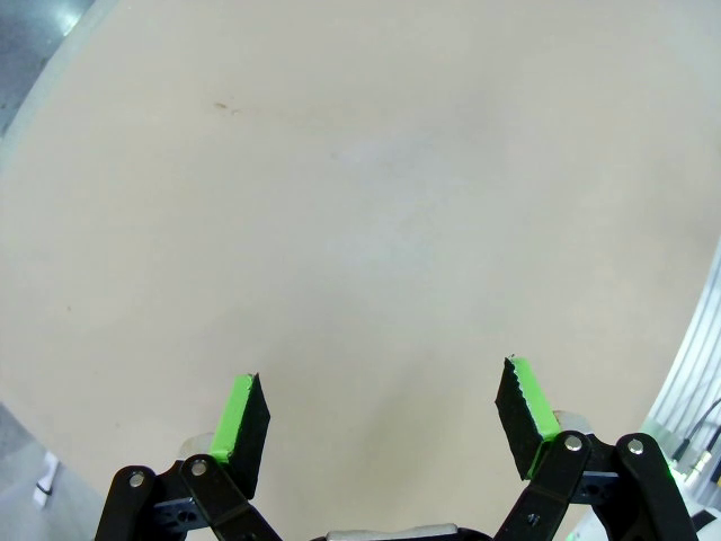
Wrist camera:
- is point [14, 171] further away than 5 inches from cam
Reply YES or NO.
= YES
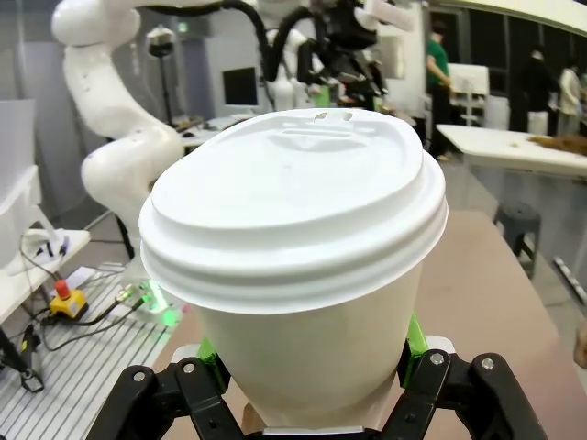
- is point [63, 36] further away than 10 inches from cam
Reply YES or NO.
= YES
